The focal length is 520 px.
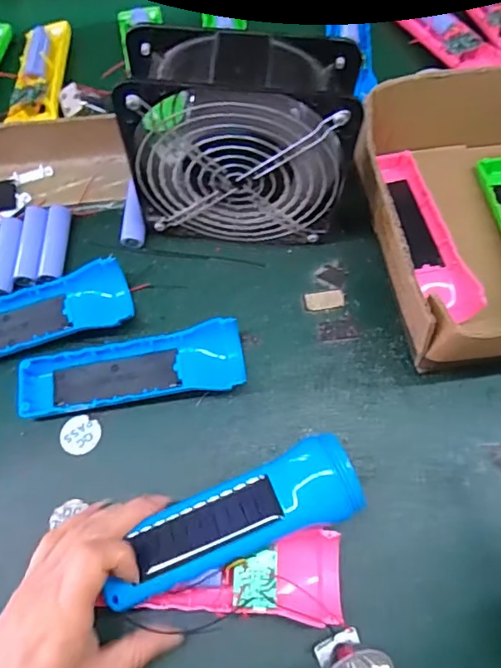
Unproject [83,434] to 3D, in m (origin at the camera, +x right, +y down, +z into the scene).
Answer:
(-0.118, 0.071, 0.369)

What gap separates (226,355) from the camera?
386 mm

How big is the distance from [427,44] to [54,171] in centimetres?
37.5

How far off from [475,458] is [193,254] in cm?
26.3

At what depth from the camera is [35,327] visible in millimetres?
390

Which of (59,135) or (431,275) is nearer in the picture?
(431,275)

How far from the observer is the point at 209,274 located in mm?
424

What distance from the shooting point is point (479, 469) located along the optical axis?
360 mm

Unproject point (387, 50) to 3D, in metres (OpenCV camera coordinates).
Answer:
(0.133, -0.276, 0.509)

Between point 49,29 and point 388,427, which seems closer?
point 388,427

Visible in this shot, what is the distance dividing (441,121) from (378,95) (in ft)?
0.24

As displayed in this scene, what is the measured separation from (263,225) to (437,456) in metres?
0.21

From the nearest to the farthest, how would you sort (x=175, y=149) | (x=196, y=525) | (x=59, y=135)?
(x=196, y=525) < (x=175, y=149) < (x=59, y=135)

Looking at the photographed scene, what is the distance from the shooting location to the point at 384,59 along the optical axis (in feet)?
1.66

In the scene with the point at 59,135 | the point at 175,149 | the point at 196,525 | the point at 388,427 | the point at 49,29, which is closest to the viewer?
the point at 196,525

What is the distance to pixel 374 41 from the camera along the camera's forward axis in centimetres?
51.0

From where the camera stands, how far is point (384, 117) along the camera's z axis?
1.364 ft

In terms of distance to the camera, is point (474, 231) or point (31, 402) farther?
point (474, 231)

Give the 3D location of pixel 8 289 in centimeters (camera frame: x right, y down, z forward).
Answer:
(-18.5, -3.4, 40.1)

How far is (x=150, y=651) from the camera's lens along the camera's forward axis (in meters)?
0.29

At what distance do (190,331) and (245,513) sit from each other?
13.5 centimetres

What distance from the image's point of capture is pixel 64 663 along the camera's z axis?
0.26 meters

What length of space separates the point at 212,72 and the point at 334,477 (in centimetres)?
24.3
